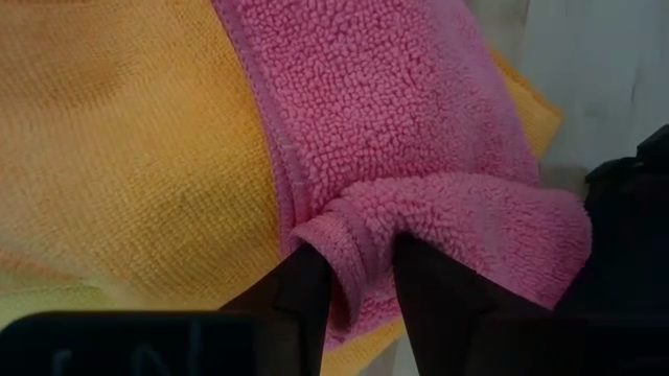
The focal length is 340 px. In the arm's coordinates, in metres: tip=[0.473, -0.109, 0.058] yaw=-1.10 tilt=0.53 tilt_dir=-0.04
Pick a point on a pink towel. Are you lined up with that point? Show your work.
Pink towel: at (419, 157)
Where the gripper would land: (368, 249)
Error right in the picture ~ 0.018 m
Error up in the picture ~ 0.030 m
Picture right, in the arm's axes = (cos(yaw), sin(yaw)) = (cos(-1.10), sin(-1.10)) = (0.454, -0.891)
Picture up, in the arm's axes = (-sin(yaw), cos(yaw)) = (0.891, 0.454)
Move = error right * picture right + error up * picture up = 0.018 * (0.454, -0.891) + 0.030 * (0.891, 0.454) = (0.035, -0.002) m
Target = tip + move = (0.473, -0.109) + (0.035, -0.002) = (0.508, -0.111) m
Length of the move = sqrt(0.035**2 + (-0.002)**2) = 0.035 m
Lined up (within 0.02 m)? 0.035 >= 0.02, so no
